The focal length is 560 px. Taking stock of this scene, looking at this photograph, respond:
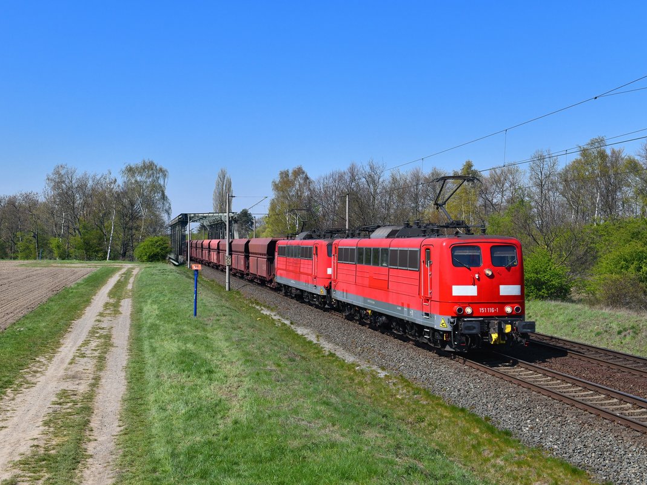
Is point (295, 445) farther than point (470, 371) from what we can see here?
No

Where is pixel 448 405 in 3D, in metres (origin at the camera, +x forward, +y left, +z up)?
(11.63, -2.58, -3.38)

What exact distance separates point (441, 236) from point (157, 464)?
34.3 ft

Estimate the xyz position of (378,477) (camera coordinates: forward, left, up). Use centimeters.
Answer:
(686, -67, -287)

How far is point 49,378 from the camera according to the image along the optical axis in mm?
12684

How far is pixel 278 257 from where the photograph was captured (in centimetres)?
3527

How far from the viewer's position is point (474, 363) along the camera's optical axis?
14.8 meters

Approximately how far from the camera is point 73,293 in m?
32.9

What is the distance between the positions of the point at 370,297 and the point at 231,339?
18.1 feet

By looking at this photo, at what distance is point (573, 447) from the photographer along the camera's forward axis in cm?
902

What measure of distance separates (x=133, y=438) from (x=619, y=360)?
12.7 meters

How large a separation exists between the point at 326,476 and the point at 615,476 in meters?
4.30

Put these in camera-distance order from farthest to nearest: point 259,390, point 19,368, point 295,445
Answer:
point 19,368 > point 259,390 > point 295,445

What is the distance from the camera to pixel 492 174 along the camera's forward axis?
69085 mm

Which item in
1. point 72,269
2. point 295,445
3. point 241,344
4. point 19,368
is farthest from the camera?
point 72,269

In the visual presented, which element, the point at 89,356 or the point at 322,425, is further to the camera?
the point at 89,356

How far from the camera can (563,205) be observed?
48.1 m

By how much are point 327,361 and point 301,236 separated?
16.0 metres

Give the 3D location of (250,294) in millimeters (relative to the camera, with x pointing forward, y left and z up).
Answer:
(36117, 4739, -3389)

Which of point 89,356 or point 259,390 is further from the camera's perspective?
point 89,356

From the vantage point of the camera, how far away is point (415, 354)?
53.5ft

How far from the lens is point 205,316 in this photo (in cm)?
2216

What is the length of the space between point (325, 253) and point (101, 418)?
54.1ft
